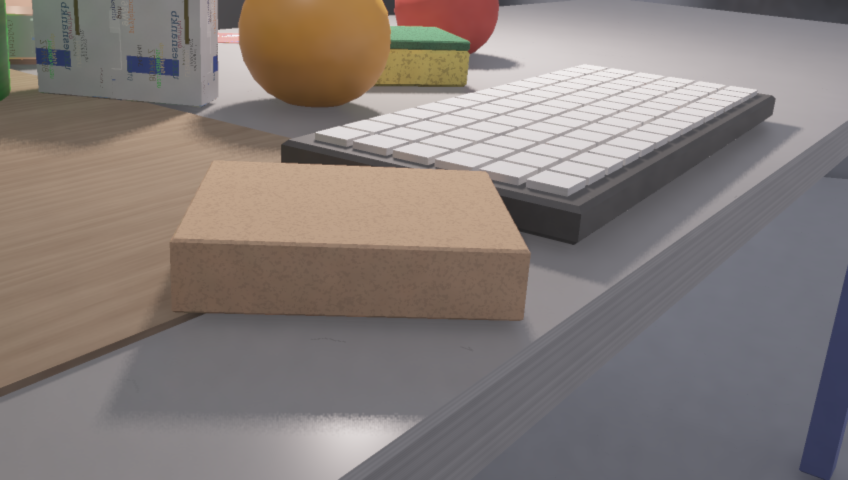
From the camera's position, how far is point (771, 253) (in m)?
2.372

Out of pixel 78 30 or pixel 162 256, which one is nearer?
pixel 162 256

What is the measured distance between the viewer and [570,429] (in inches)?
58.32

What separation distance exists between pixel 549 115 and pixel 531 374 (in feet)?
0.701

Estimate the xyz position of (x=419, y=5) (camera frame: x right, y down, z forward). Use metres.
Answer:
(-0.003, -0.172, 0.667)

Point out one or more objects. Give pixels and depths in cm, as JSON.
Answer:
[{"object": "keyboard", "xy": [555, 141], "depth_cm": 37.9}]

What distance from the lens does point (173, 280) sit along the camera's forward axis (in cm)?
23.5

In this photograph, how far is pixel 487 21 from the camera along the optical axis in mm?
679

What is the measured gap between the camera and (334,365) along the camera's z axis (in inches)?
8.73

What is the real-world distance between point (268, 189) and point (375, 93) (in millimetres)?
289

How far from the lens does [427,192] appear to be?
0.285m

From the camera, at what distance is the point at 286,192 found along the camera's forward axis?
27.5cm

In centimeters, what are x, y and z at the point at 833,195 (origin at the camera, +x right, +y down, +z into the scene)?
(133.3, -14.5, 295.5)

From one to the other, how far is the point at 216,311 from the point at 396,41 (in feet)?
1.188

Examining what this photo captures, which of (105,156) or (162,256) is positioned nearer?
(162,256)

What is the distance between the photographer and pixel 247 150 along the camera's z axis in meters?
0.400
